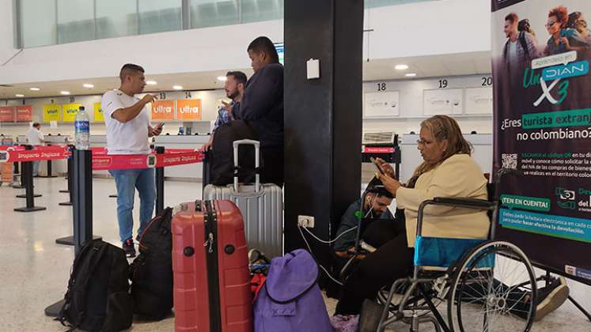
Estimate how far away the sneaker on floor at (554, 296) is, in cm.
221.5
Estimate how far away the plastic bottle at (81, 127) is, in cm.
264.8
